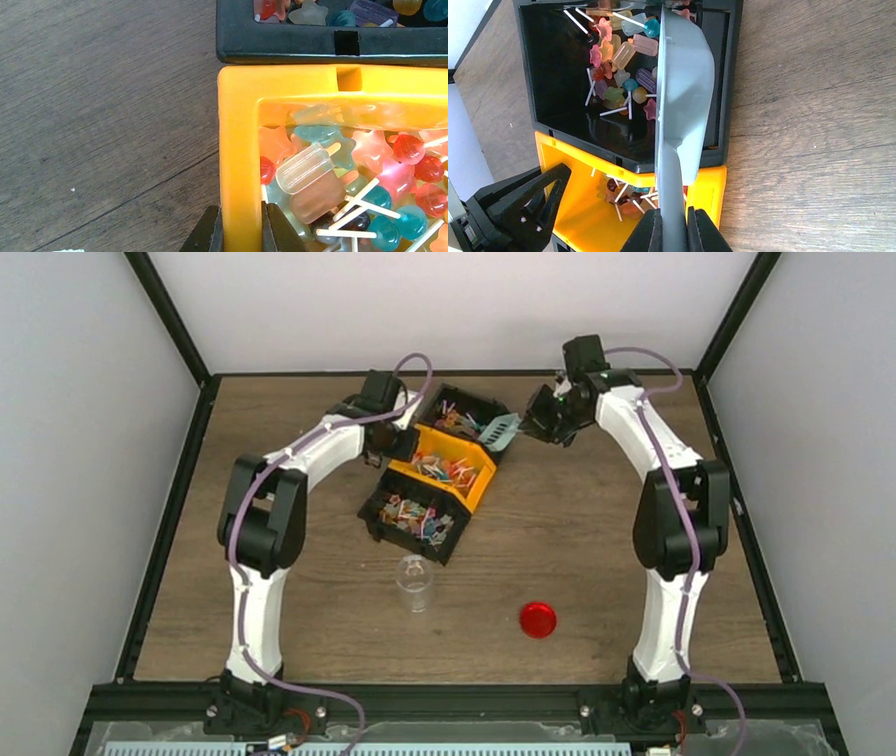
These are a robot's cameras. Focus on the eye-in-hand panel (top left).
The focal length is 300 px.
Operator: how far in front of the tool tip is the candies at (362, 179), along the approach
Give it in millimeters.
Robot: 39 millimeters
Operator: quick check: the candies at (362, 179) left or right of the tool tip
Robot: right
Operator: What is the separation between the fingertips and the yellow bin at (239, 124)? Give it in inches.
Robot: 1.4 inches
